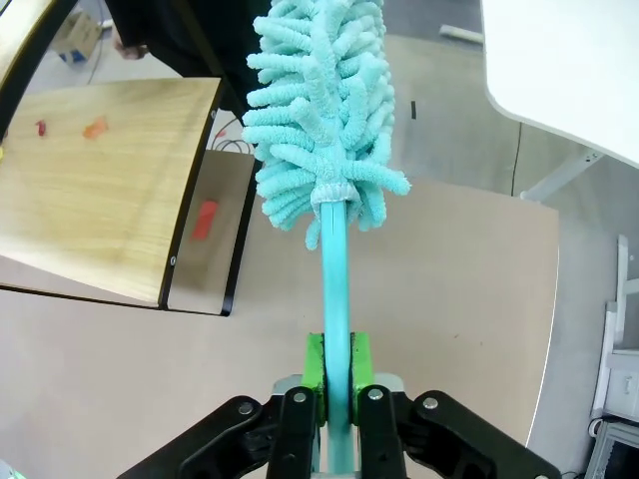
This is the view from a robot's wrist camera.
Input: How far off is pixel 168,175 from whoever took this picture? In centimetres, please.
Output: 27.0 cm
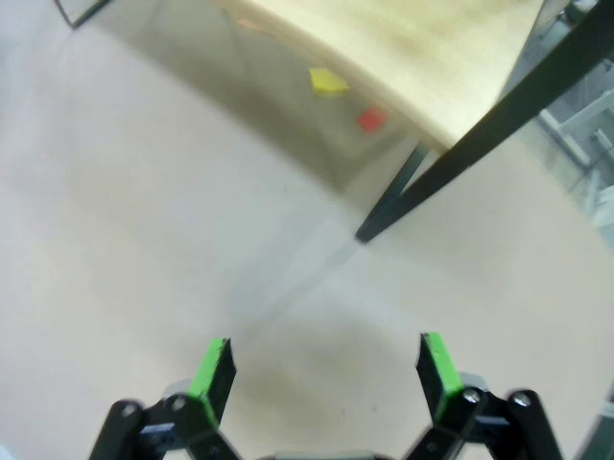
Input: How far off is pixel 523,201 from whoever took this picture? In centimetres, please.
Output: 30.4 cm
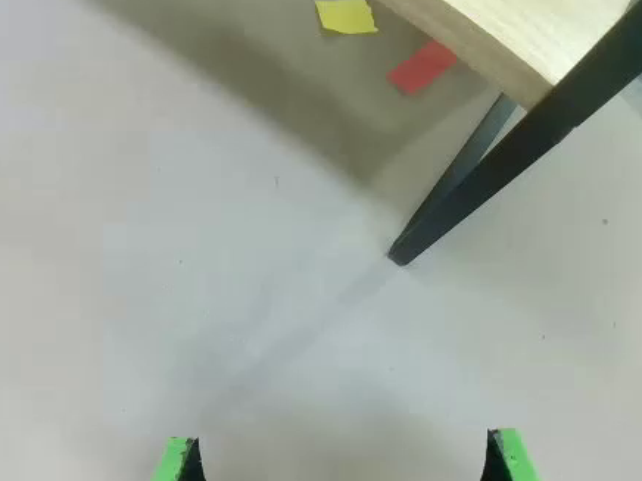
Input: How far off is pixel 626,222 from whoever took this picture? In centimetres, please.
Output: 29.5 cm
